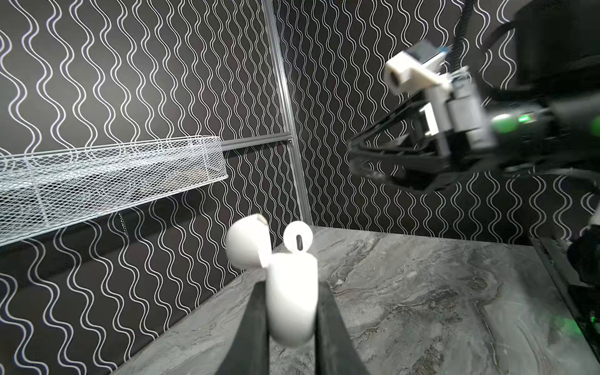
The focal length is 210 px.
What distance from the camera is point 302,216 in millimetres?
1018

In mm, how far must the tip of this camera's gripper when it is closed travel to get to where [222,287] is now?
686

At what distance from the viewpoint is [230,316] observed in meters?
0.511

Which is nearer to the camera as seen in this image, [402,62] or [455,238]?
[402,62]

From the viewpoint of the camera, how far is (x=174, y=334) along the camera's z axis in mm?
492

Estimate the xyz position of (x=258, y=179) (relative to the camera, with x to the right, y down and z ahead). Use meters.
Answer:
(-0.143, 0.015, 0.832)

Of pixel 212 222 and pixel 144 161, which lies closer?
pixel 144 161

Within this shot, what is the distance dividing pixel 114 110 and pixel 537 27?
0.704 m

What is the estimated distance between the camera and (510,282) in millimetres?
439

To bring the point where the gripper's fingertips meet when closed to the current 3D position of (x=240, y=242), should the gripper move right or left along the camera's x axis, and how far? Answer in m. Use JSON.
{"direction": "left", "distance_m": 0.021}

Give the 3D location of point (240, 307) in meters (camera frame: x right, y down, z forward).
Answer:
(-0.140, 0.314, 0.533)

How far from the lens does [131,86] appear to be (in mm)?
528

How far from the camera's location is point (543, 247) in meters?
0.519

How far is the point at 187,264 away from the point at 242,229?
2.047 feet

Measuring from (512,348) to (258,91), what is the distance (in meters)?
0.925

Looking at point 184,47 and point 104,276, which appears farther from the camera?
point 184,47

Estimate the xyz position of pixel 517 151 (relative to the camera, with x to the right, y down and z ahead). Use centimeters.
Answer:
(17.7, -1.8, 16.7)

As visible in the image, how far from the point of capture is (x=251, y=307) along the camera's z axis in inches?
3.05

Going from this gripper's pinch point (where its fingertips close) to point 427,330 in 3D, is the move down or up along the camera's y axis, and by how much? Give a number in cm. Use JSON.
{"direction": "down", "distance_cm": 21.0}

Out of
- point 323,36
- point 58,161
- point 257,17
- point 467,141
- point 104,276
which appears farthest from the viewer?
point 257,17

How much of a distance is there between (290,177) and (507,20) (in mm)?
797

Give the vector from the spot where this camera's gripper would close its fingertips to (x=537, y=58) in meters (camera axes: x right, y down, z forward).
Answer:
(0.194, -0.137, 0.072)

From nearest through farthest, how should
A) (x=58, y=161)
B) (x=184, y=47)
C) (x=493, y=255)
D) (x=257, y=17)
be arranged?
(x=58, y=161), (x=493, y=255), (x=184, y=47), (x=257, y=17)

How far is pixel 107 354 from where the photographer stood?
1.480 ft

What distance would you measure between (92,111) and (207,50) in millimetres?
379

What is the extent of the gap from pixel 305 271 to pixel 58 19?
0.704 metres

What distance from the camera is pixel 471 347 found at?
0.336 metres
